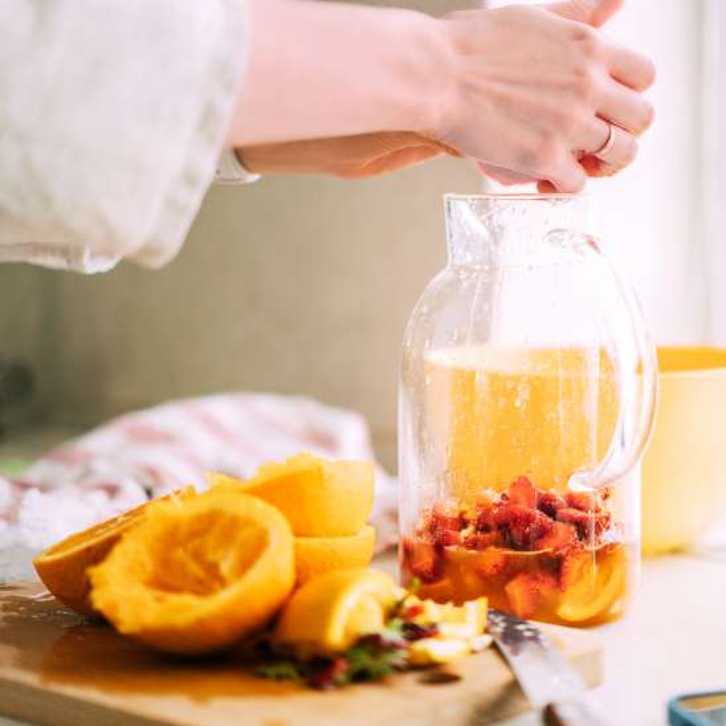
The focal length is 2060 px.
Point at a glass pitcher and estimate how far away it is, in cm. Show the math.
Pixel: (526, 417)
Opposite edges: (522, 199), (526, 616)
Apparent size = sqrt((526 - 522)^2 + (616 - 199)^2) = 417 px
True size ≈ 22.1 cm
Distance = focal length * true size / apparent size = 2060 * 22.1 / 417 = 109.2 cm
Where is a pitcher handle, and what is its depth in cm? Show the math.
Pixel: (624, 372)
Opposite edges: (592, 237), (627, 473)
Apparent size = sqrt((627 - 592)^2 + (473 - 237)^2) = 239 px
True size ≈ 11.9 cm
Distance = focal length * true size / apparent size = 2060 * 11.9 / 239 = 102.6 cm
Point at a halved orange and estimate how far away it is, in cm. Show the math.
Pixel: (196, 572)
Opposite edges: (96, 607), (292, 541)
Apparent size = sqrt((292 - 96)^2 + (607 - 541)^2) = 207 px
True size ≈ 9.6 cm
Distance = focal length * true size / apparent size = 2060 * 9.6 / 207 = 95.5 cm
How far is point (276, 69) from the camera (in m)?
0.932
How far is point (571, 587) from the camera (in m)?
1.048
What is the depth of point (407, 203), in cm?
163.1
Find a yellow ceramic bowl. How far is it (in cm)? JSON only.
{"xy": [705, 440], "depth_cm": 120.7}
